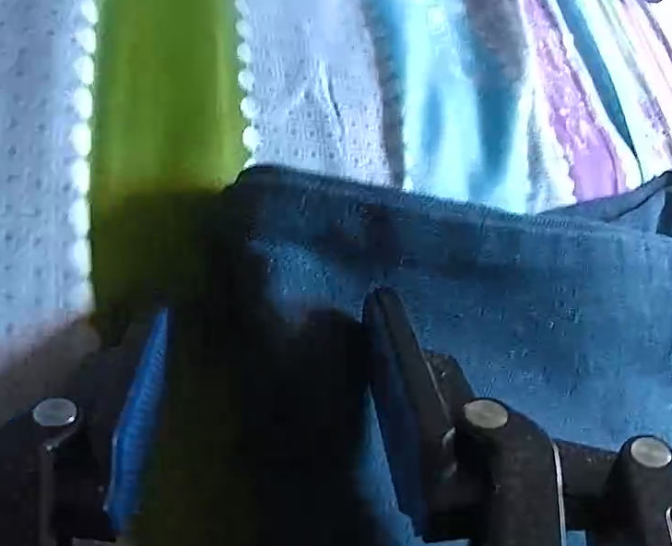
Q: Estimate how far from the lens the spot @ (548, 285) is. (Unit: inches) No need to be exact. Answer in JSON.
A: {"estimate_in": 6}
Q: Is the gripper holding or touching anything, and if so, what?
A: The gripper's open jaws are positioned over a piece of dark blue fabric, but no firm grasp is visible.
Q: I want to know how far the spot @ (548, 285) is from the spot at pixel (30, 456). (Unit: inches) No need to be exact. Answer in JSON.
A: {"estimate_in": 5}
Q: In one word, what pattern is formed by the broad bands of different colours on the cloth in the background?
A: Stripes
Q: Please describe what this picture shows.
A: The picture shows a black gripper with open jaws above a dark blue piece of fabric, which lies on a cloth with white, green, turquoise and purple bands.
